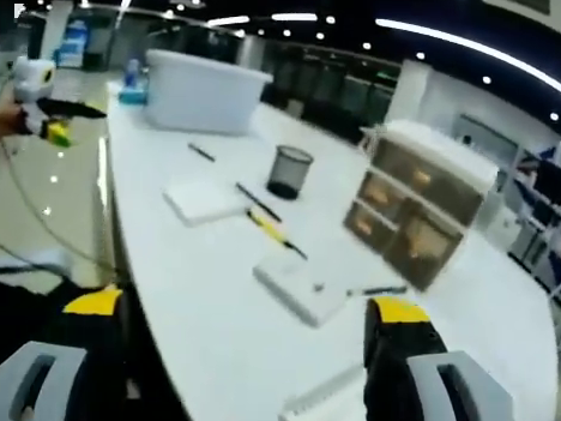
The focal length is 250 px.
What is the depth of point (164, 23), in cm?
519.5
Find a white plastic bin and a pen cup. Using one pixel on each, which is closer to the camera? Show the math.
White plastic bin: pixel (198, 94), depth ≈ 75.3 cm
Pen cup: pixel (290, 166), depth ≈ 52.7 cm
Comparison: 52.7 < 75.3
Closer to the camera: pen cup
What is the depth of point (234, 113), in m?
0.859
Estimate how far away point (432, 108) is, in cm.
421.4
